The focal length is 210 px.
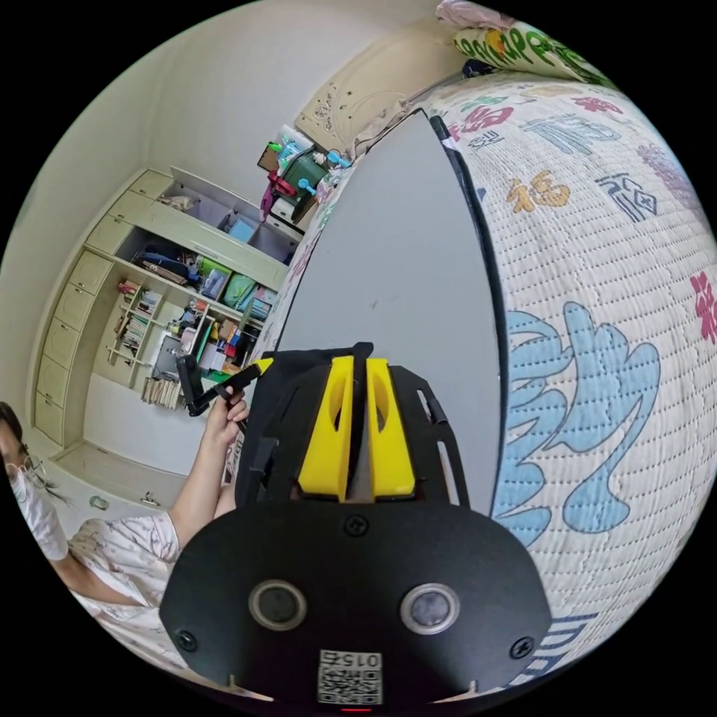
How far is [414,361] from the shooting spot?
227 millimetres

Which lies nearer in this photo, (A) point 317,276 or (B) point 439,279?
(B) point 439,279

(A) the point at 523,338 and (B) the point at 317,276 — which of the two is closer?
(A) the point at 523,338

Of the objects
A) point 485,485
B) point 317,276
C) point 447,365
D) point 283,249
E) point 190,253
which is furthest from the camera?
point 283,249

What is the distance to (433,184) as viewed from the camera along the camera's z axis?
294 millimetres

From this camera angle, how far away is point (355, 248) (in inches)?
18.16

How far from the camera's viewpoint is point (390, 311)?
0.28 meters

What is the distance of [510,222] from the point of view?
0.18m

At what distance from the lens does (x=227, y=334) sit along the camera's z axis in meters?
3.05

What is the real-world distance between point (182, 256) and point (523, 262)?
4236 millimetres

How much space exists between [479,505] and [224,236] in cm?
420.2

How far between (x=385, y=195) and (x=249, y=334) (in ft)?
10.16

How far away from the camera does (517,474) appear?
0.404 ft

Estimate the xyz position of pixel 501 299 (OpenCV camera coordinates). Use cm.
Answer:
(13.3, -6.2, 16.7)

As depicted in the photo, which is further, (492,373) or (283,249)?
(283,249)

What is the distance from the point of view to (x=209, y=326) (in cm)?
282.7

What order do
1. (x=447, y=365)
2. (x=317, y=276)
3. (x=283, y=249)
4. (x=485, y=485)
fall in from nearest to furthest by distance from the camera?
1. (x=485, y=485)
2. (x=447, y=365)
3. (x=317, y=276)
4. (x=283, y=249)

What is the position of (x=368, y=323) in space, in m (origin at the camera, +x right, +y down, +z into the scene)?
(0.013, -0.065, 0.316)

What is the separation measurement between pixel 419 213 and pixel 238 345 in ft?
12.05

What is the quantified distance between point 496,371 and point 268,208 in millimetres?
3320

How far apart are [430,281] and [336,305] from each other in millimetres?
230

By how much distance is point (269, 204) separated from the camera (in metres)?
2.21

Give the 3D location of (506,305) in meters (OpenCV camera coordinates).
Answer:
(0.141, -0.058, 0.170)
